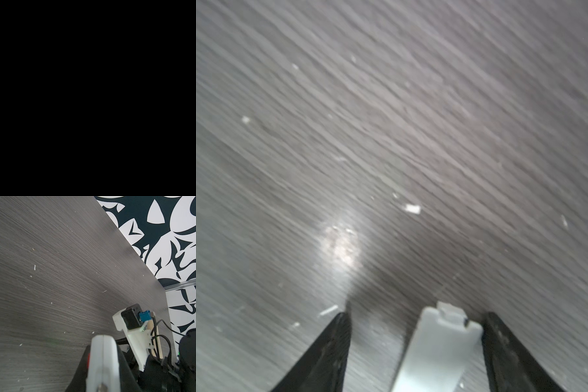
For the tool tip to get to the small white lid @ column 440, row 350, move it 1.1 cm right, 1.3 cm down and 0.3 cm back.
